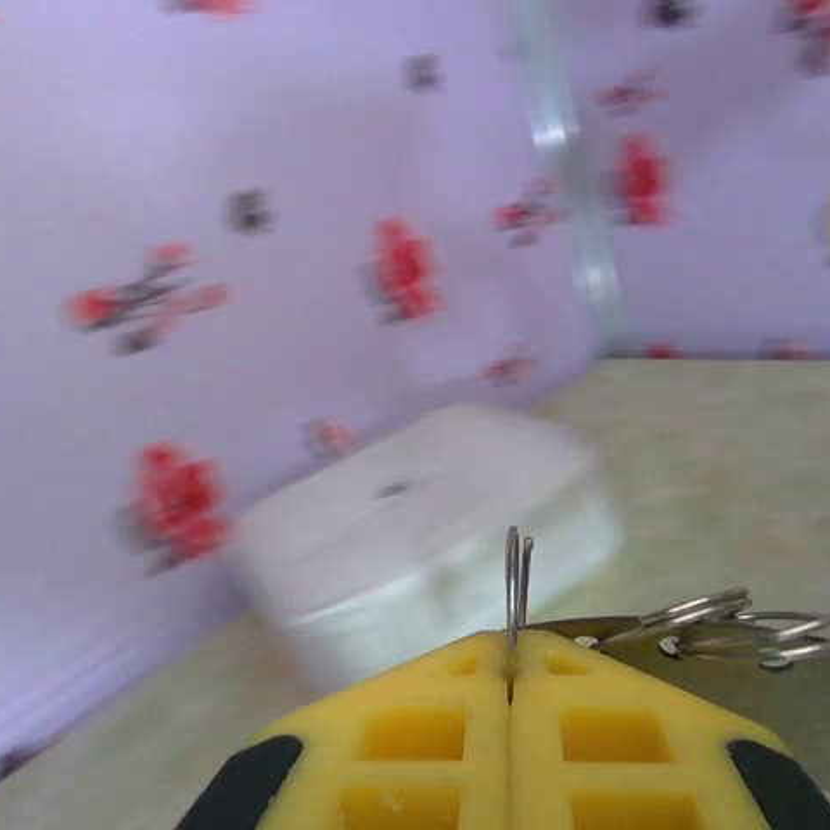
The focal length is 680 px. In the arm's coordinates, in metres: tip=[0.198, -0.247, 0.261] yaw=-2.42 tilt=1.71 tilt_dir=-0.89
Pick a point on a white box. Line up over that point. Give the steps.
White box: at (370, 561)
Going straight down, the gripper lands: below the image
Gap right in the image ~ -0.148 m
Gap up in the image ~ 0.307 m
Image right, in the arm's axes = (cos(yaw), sin(yaw)) = (cos(-2.42), sin(-2.42)) = (-0.751, -0.661)
Image up, in the arm's axes = (-sin(yaw), cos(yaw)) = (0.661, -0.751)
Move = gap right * image right + gap up * image up = -0.148 * (-0.751, -0.661) + 0.307 * (0.661, -0.751) = (0.314, -0.133) m
Target = tip + move = (0.198, -0.247) + (0.314, -0.133) = (0.512, -0.380) m
Length of the move = sqrt(0.314**2 + (-0.133)**2) = 0.341 m
Lined up to begin with (within 0.02 m)? 0.341 >= 0.02, so no
